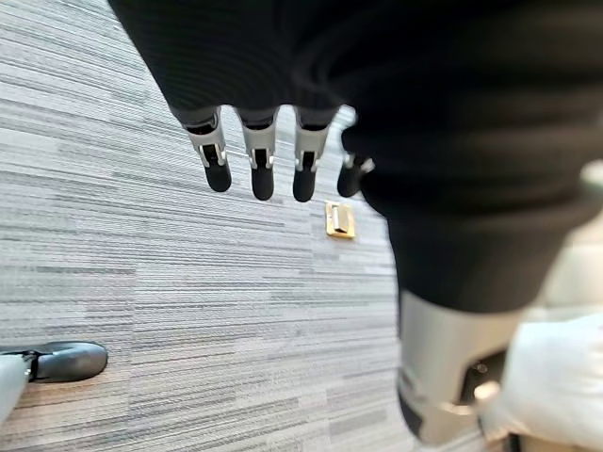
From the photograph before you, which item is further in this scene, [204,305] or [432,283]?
[204,305]

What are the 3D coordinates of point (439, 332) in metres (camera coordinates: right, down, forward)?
(0.030, 0.020, 0.067)

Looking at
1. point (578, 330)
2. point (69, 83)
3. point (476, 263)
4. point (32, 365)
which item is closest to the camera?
point (476, 263)

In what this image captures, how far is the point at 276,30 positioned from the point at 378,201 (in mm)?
42

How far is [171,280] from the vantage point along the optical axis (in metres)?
0.595

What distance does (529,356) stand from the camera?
1024 mm

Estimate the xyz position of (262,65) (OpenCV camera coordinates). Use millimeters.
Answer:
(-11, -44, 74)

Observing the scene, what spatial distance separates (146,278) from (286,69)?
1.952ft

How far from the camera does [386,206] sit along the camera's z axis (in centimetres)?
6.6

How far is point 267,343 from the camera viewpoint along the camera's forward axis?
2.214ft

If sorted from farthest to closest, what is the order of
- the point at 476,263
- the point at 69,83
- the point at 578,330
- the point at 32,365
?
the point at 578,330
the point at 69,83
the point at 32,365
the point at 476,263

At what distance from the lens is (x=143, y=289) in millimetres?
566

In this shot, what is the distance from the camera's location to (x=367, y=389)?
808mm

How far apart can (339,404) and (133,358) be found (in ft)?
1.614

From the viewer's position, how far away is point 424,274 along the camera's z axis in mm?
64

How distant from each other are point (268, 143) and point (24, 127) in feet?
2.063

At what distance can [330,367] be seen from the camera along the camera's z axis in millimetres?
753

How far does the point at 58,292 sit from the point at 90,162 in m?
0.248

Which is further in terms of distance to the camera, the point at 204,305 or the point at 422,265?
the point at 204,305

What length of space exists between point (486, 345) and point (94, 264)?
0.632 meters

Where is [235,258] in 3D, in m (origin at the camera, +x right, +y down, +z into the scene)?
(-0.165, 0.035, 0.673)

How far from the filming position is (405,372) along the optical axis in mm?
81

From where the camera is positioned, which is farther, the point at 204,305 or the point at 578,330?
the point at 578,330
